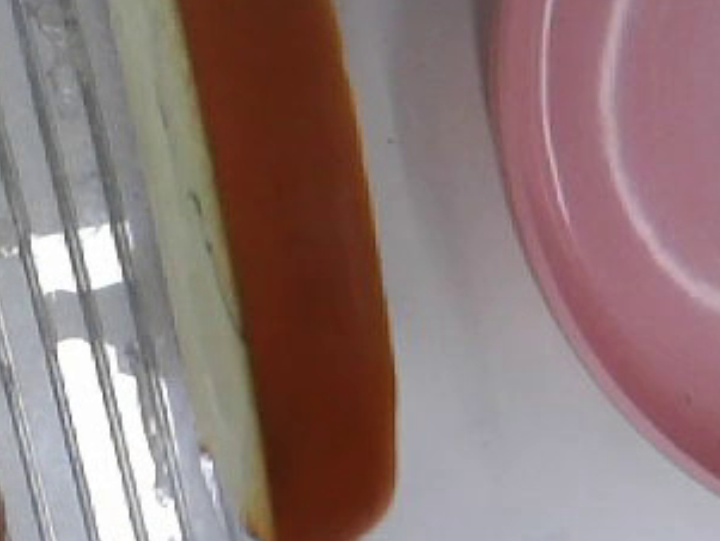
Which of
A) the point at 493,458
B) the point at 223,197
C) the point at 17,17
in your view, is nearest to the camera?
the point at 223,197

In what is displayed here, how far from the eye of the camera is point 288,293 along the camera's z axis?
13.7 cm

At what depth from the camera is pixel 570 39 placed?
0.267 meters

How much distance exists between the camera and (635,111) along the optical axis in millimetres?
274

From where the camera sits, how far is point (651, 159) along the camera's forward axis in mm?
276

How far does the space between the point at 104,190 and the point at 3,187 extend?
2.3 centimetres

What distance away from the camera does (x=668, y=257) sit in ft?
0.909

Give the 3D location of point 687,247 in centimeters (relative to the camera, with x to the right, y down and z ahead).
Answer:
(7.4, -0.5, 27.8)

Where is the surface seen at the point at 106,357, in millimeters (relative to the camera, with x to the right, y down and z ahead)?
(-59, 20, 271)

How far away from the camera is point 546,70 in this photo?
26.1 centimetres

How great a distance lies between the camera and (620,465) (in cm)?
28.7

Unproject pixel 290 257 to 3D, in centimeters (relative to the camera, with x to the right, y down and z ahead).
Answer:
(-0.8, -0.2, 13.6)

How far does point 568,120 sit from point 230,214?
0.147 m

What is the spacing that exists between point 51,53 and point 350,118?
0.146 m

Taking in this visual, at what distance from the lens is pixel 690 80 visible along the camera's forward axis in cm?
27.5

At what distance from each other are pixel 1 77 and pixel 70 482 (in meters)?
0.095

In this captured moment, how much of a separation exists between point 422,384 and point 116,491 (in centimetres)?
7.7

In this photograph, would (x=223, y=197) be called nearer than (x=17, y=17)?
Yes

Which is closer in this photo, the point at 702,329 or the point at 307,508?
the point at 307,508

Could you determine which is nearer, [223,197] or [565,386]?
[223,197]

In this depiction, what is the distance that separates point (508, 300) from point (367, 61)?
0.212 feet

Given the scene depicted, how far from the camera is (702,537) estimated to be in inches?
11.45

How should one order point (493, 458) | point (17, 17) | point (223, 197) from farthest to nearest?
point (493, 458) > point (17, 17) > point (223, 197)
